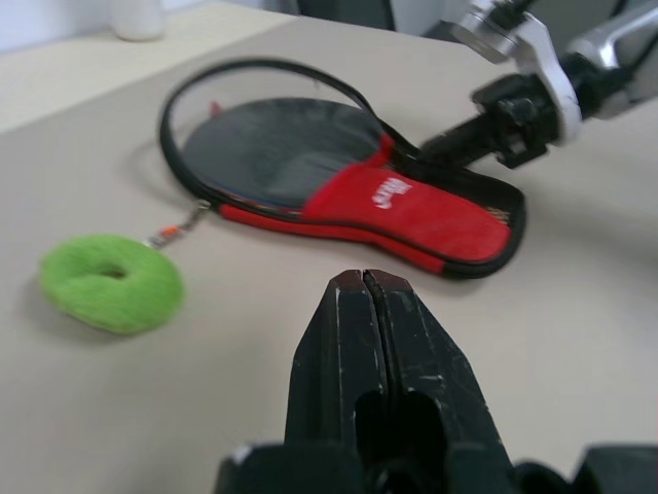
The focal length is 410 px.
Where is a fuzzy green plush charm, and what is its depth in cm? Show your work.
Pixel: (115, 283)
Edge pixels: (51, 252), (175, 312)
Size in pixels = √((175 - 51)² + (312 - 252)²) = 138 px
Real size ≈ 7.2 cm
Depth = focal length · real size / size in pixels = 410 · 7.2 / 138 = 21.4 cm
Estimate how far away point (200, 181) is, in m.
0.276
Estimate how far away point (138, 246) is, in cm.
22.2
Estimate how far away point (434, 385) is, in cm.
6.1
